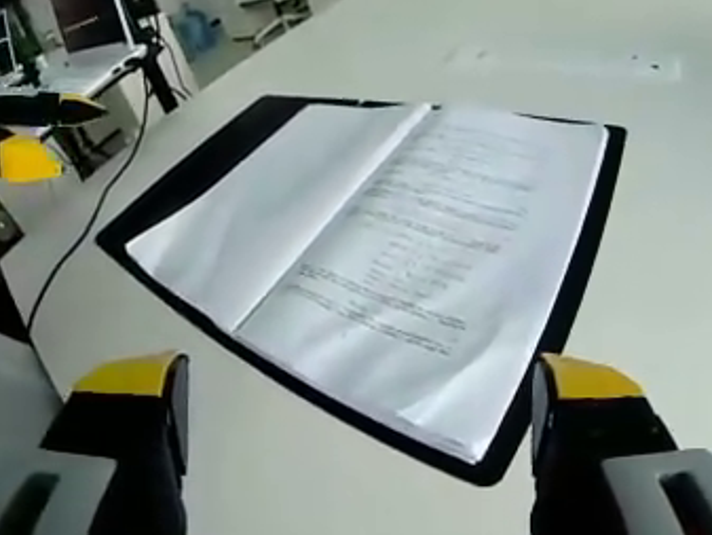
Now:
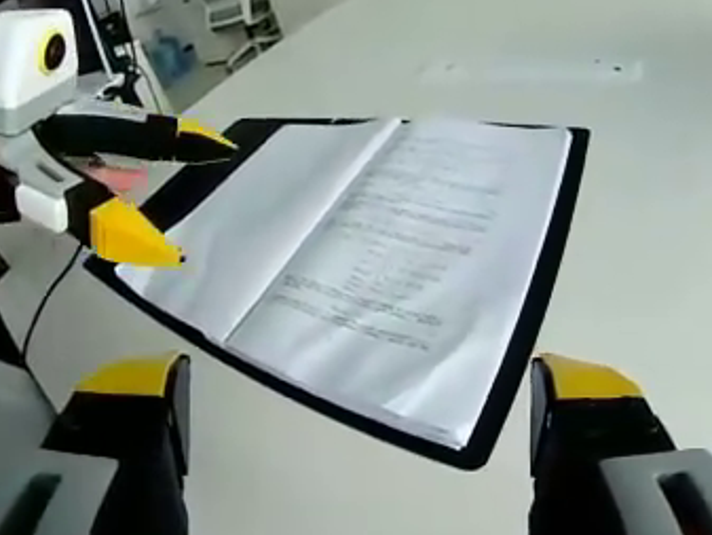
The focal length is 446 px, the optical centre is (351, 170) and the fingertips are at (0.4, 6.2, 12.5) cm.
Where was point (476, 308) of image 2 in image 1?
[502, 312]
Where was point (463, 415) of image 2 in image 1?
[481, 428]
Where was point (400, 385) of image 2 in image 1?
[417, 391]
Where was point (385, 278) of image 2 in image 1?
[407, 273]
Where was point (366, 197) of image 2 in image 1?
[391, 186]
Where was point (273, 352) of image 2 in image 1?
[284, 345]
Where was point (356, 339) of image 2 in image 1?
[372, 338]
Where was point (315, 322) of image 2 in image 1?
[331, 317]
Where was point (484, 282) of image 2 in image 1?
[512, 284]
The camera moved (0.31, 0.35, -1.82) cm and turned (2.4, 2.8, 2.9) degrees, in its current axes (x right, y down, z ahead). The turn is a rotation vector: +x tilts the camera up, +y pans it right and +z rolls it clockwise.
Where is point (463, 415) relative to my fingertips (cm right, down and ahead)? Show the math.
Same point in image 1: (481, 428)
Lens distortion: too large to triangulate
Depth by eye ≈ 20.7 cm
Right of the camera ≈ 6.0 cm
Down from the camera ≈ 13.1 cm
From the fingertips = (right, down, depth) - fingertips = (6.0, 13.1, 20.7) - (0.4, 6.2, 12.5) = (5.6, 6.9, 8.2) cm
If I closed now, would that point be between the fingertips? no
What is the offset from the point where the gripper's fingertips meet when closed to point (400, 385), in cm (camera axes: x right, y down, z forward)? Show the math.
Same point in image 1: (417, 391)
Lens distortion: noticeable, but triangulation still works here
With the camera's turn undone = (417, 391) rotated by (-2.4, -2.8, -2.9) degrees = (408, 410)
Shift in y = 410 - 385 = 25 px
Pixels from centre = 410 - 170 = 240 px
Depth = (focal length · move down - pixels from centre · move ahead) / shift = (446 · 0.35 - 240 · (-1.82)) / 25 = (156.1 - (-436.8)) / 25 = 592.9 / 25 = 23.7 cm
Right of the camera ≈ 2.8 cm
Down from the camera ≈ 12.5 cm
From the fingertips = (right, down, depth) - fingertips = (2.8, 12.5, 23.7) - (0.4, 6.2, 12.5) = (2.4, 6.3, 11.2) cm
If I closed now, would that point be between the fingertips? no
